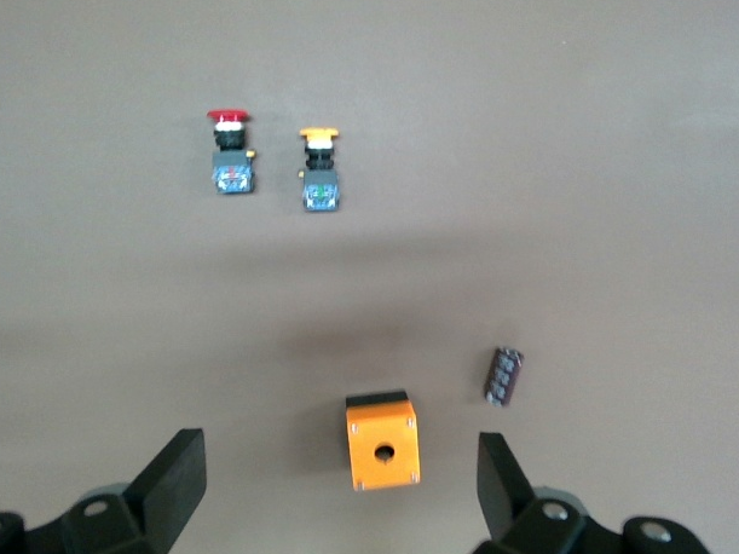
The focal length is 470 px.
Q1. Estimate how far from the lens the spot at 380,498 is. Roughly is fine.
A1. 57 centimeters.

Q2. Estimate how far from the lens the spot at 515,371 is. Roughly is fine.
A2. 52 centimeters.

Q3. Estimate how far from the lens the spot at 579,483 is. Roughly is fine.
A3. 60 centimeters.

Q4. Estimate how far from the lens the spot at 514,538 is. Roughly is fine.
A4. 10 centimeters.

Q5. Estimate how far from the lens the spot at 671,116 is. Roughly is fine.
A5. 51 centimeters.

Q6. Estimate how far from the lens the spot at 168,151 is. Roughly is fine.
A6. 47 centimeters.

